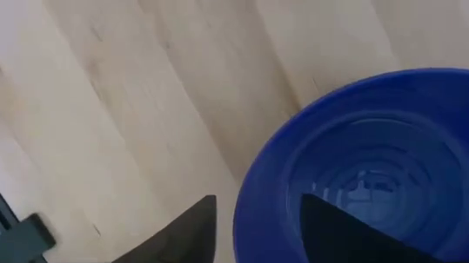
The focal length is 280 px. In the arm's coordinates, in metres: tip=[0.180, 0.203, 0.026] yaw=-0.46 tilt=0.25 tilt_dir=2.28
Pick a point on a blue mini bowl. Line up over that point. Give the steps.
Blue mini bowl: at (396, 147)
Going straight down, the gripper lands at: (262, 205)
Error right in the picture ≈ 0.054 m
Error up in the picture ≈ 0.019 m
Picture right, in the arm's axes = (cos(yaw), sin(yaw)) = (cos(-0.46), sin(-0.46)) = (0.896, -0.444)
Picture up, in the arm's axes = (-sin(yaw), cos(yaw)) = (0.444, 0.896)
Move = error right × picture right + error up × picture up = 0.054 × (0.896, -0.444) + 0.019 × (0.444, 0.896) = (0.057, -0.007) m
Target = tip + move = (0.180, 0.203) + (0.057, -0.007) = (0.237, 0.196) m
Length of the move = √(0.057² + (-0.007)²) = 0.057 m
Lined up before moving (within 0.02 m)? 0.057 ≥ 0.02, so no
